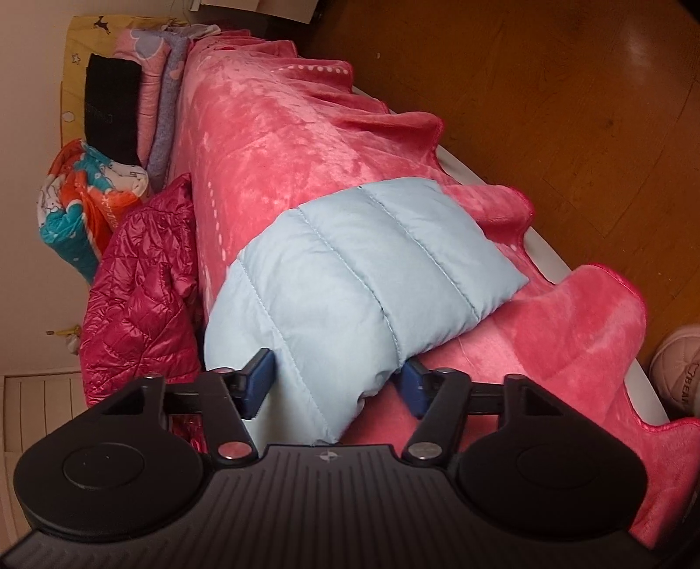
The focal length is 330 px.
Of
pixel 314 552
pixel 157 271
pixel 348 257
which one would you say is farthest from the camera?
pixel 157 271

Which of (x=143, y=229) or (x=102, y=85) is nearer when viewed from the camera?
(x=143, y=229)

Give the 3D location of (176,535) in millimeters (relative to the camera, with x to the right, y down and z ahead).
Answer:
(-27, 39, 37)

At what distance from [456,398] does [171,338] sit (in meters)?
0.390

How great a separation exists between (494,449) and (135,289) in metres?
0.454

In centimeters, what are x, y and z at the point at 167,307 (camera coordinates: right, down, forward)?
(-22.1, 1.9, 36.6)

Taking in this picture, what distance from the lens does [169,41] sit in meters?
0.673

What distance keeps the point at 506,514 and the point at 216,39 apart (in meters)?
1.041

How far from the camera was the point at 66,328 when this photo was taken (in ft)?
5.388

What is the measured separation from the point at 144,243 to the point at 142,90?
2.383 ft

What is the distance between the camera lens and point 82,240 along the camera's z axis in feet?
2.576

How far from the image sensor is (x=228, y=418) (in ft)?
0.234

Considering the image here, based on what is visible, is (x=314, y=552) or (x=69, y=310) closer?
(x=314, y=552)

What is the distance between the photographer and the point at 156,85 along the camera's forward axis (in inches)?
29.01

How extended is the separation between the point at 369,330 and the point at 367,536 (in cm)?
8.5

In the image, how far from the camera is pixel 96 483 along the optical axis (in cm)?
4.0

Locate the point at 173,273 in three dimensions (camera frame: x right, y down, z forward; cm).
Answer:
(-22.0, -2.3, 37.8)

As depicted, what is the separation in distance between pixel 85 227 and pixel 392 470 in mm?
1123

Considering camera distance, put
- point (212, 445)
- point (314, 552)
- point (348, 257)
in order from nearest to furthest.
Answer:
1. point (314, 552)
2. point (212, 445)
3. point (348, 257)

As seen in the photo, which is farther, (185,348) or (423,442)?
(185,348)

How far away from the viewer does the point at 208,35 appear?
0.724 m

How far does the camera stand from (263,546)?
0.125ft

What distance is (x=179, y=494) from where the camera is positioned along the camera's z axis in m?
0.044
